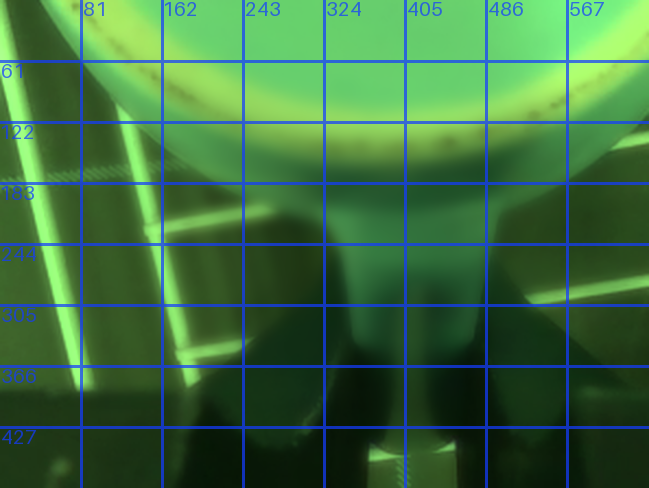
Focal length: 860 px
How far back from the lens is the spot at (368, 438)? The camera is separated from the spot at (368, 438) by 112 mm.
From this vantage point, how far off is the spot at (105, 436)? Looking through the camera, the spot at (105, 436) is about 36 mm away.
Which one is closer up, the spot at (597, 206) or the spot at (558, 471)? The spot at (597, 206) and the spot at (558, 471) differ in depth, and the closer of them is the spot at (558, 471).
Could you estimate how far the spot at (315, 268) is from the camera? The distance between the camera and the spot at (315, 268) comes out to 211 mm.
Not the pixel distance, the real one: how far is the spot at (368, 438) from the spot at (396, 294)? Taking depth into account, the spot at (368, 438) and the spot at (396, 294) are 33 mm apart.
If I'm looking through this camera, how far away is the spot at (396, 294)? In this image, the depth of the spot at (396, 294) is roughly 85 mm.
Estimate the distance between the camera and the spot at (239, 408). The spot at (239, 408) sits 82 mm from the camera.
